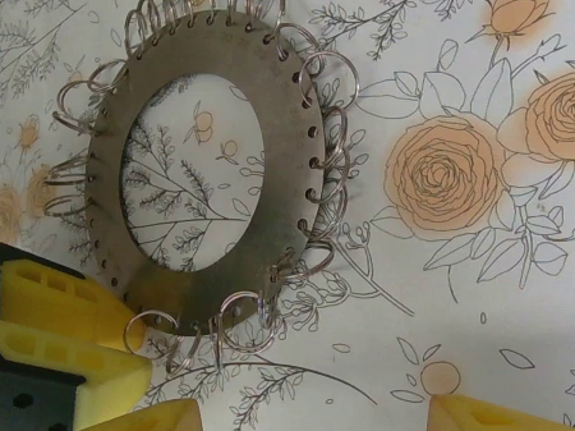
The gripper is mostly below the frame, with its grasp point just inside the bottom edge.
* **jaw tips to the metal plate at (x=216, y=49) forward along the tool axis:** 15cm.
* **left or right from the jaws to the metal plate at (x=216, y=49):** Left.
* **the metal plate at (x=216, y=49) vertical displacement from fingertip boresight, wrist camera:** Up: 5cm.
